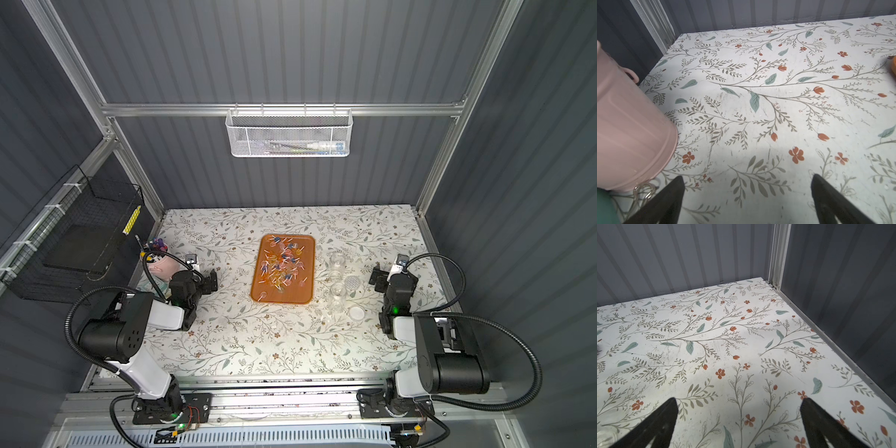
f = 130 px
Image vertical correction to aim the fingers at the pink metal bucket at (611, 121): Up.
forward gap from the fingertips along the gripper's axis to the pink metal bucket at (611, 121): 3cm.
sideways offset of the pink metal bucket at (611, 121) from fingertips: Left 11cm.
